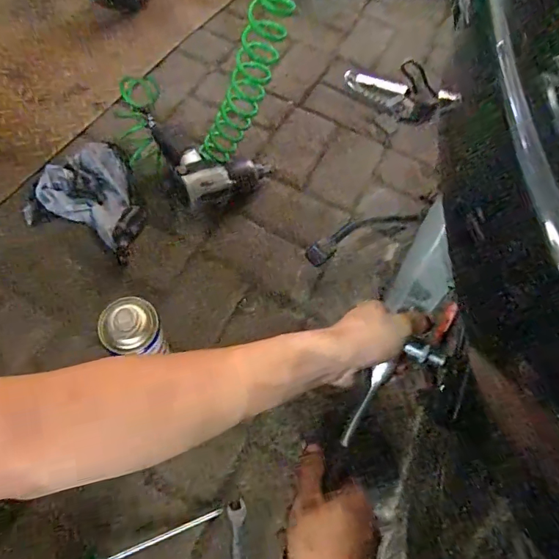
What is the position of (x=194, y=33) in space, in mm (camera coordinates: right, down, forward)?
(-223, -641, 1045)

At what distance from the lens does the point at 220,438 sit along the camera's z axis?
1.976 feet

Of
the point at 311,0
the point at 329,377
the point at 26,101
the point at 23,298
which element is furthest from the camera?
the point at 311,0

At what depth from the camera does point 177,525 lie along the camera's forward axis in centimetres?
54.5

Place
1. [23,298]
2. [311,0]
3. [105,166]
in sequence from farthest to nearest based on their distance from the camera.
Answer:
1. [311,0]
2. [105,166]
3. [23,298]

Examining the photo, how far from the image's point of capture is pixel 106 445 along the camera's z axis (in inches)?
11.08

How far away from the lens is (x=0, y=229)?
692 millimetres

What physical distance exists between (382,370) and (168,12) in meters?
1.062

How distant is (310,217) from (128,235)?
1.108ft

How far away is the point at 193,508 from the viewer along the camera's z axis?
1.835ft

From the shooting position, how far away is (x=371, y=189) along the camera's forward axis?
84.7 cm

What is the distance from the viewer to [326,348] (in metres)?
0.353

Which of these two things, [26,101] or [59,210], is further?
[26,101]

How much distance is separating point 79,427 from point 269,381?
0.137 metres

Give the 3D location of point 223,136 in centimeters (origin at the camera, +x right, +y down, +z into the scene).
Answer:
(-10.3, -26.1, 74.8)

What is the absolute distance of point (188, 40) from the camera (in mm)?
1037

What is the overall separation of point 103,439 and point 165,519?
330 millimetres

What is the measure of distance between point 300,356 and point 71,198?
571mm

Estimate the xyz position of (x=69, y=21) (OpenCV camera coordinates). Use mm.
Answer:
(-531, -653, 987)

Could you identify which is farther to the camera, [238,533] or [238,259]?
[238,259]

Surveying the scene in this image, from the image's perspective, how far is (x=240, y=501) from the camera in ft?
1.877

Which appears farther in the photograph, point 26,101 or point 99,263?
point 26,101

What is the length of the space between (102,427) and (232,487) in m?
0.352
